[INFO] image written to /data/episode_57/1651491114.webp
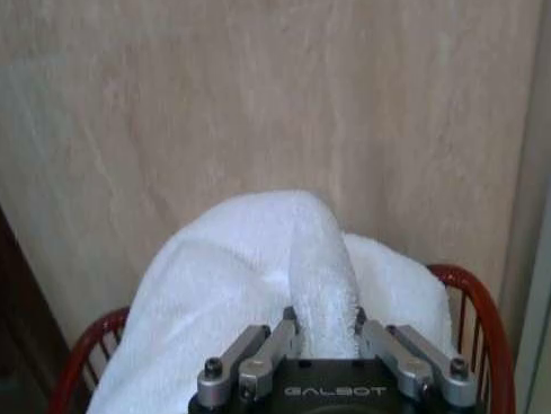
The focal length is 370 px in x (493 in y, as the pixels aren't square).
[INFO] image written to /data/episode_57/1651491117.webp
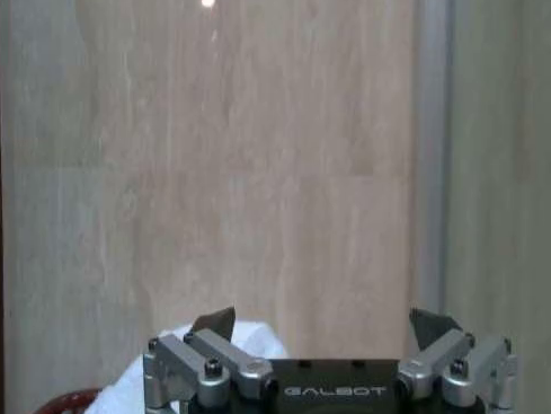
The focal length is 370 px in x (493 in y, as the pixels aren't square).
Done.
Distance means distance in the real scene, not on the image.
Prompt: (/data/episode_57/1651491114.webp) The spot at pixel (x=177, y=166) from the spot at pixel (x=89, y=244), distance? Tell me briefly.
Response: ~11.5 centimeters

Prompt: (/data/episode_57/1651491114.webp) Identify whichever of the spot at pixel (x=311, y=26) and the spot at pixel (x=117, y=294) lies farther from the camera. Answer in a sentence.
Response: The more distant is the spot at pixel (x=117, y=294).

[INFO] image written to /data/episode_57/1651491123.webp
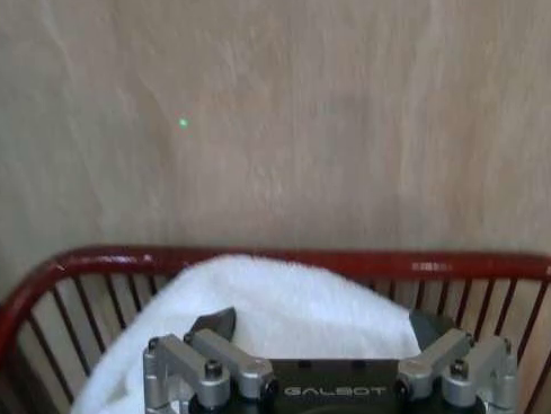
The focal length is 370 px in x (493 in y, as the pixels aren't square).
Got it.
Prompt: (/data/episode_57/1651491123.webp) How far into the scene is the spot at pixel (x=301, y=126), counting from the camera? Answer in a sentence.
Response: Its depth is about 23.0 centimeters.

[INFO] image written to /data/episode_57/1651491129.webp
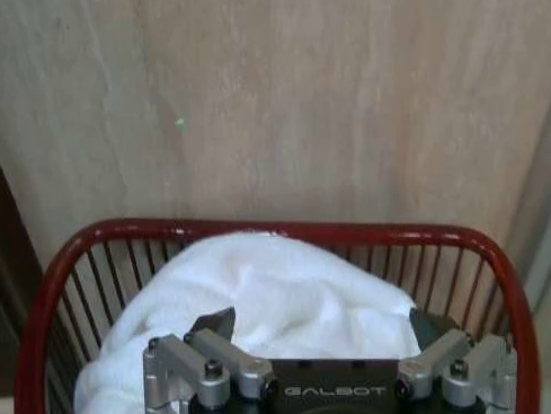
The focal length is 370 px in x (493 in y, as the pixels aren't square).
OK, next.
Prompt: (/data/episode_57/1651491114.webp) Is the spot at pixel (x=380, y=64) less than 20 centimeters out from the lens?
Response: No.

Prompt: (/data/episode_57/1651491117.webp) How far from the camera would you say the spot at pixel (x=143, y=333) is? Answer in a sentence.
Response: It's 45.2 centimeters away.

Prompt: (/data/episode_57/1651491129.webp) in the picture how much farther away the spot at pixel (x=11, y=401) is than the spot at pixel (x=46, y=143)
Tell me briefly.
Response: Just about 33.7 centimeters.

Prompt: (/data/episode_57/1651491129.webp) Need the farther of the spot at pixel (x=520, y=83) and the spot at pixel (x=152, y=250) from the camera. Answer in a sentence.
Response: The more distant is the spot at pixel (x=152, y=250).

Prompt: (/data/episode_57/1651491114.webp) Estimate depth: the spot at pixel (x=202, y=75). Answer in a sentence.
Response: The depth is 30.3 centimeters.

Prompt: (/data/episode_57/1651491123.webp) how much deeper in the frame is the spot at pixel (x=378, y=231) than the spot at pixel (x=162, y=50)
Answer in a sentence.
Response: The spot at pixel (x=378, y=231) sits 5.3 centimeters further back.

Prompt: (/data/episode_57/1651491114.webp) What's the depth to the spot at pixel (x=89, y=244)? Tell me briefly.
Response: Maybe 37.4 centimeters.

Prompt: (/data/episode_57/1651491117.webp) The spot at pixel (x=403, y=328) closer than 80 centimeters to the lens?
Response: Yes.

